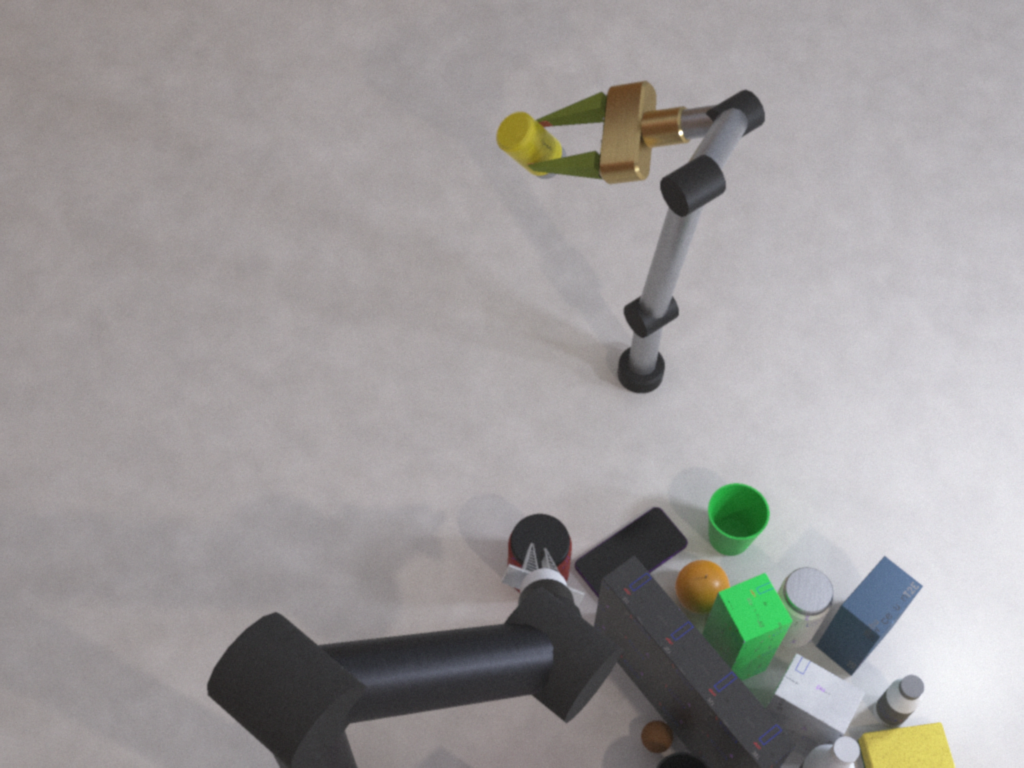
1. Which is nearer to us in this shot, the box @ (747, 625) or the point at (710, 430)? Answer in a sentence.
Of the box @ (747, 625) and the point at (710, 430), the one in front from the camera's view is the box @ (747, 625).
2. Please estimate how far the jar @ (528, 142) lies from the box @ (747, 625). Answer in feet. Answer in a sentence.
The segment joining the jar @ (528, 142) and the box @ (747, 625) has a length of 2.4 ft.
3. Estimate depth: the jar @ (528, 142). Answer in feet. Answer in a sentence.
The jar @ (528, 142) lies at roughly 6.4 ft from the camera.
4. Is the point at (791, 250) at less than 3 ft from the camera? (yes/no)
No.
